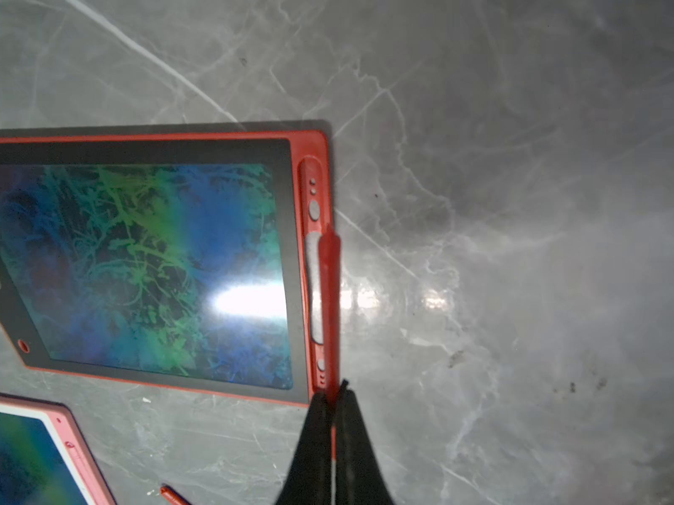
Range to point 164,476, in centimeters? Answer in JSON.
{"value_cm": 22.3}
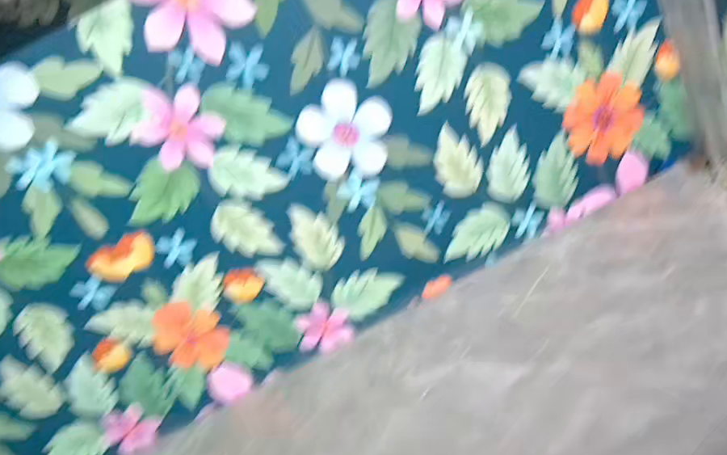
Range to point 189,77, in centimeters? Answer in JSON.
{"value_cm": 51.4}
